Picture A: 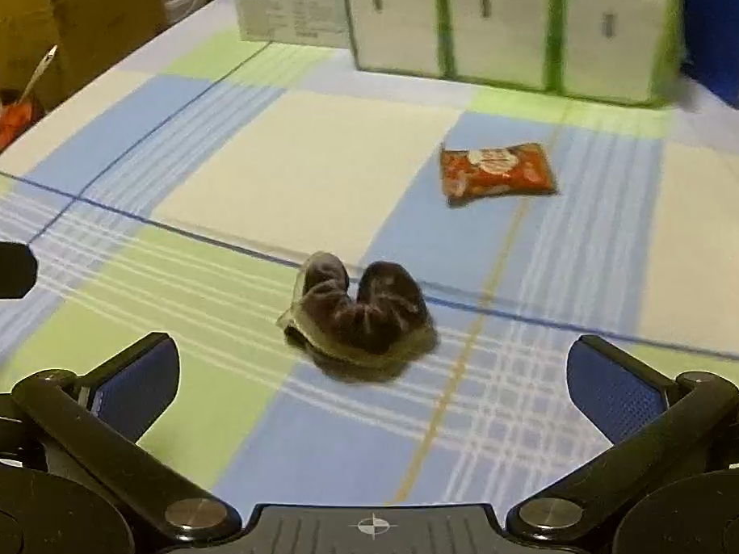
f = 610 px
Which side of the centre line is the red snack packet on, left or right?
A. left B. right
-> B. right
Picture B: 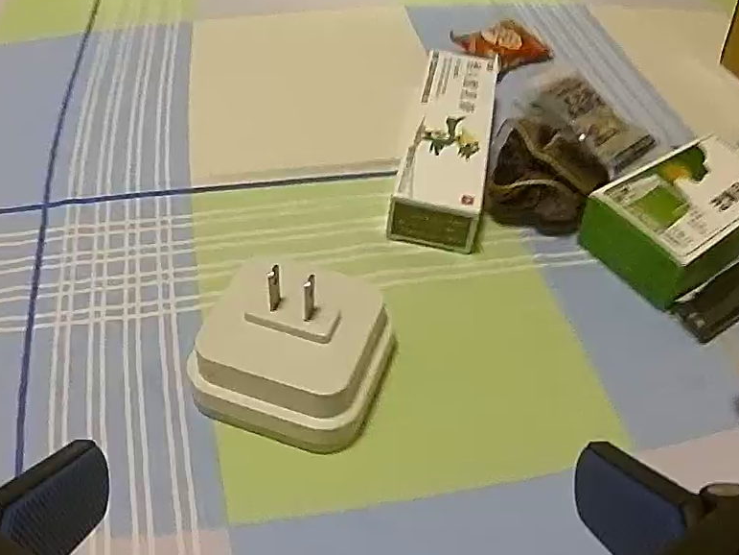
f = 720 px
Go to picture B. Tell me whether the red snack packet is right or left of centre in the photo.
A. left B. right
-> B. right
